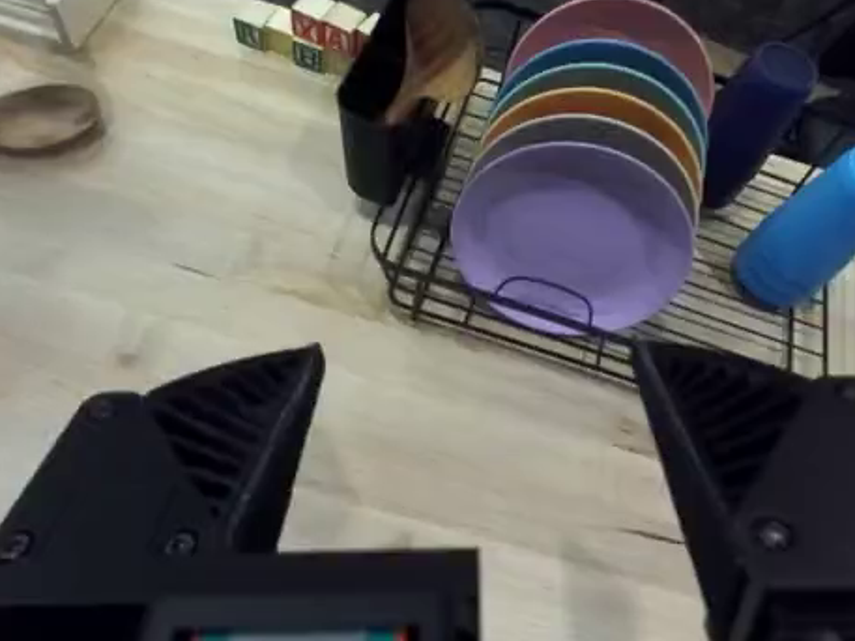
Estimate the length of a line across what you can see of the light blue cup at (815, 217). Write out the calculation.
True size ≈ 6.3 cm
Endpoints: (794, 196), (854, 255)
Size in pixels = sqrt((854 - 794)^2 + (255 - 196)^2) = 84 px
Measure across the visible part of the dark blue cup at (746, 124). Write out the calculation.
True size ≈ 6.2 cm
Endpoints: (715, 103), (777, 145)
Size in pixels = sqrt((777 - 715)^2 + (145 - 103)^2) = 75 px
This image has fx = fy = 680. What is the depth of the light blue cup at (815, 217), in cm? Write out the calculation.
Distance = focal length * true size / size in pixels = 680 * 6.3 / 84 = 51.0 cm
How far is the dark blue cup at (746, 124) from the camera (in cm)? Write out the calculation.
Distance = focal length * true size / size in pixels = 680 * 6.2 / 75 = 56.2 cm
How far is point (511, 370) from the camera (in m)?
0.539
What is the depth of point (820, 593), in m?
0.116
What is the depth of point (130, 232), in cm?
54.4
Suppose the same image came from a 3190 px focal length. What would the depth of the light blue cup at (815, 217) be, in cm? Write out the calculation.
Distance = focal length * true size / size in pixels = 3190 * 6.3 / 84 = 239.2 cm
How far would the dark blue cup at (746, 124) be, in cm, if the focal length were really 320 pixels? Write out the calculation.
Distance = focal length * true size / size in pixels = 320 * 6.2 / 75 = 26.5 cm
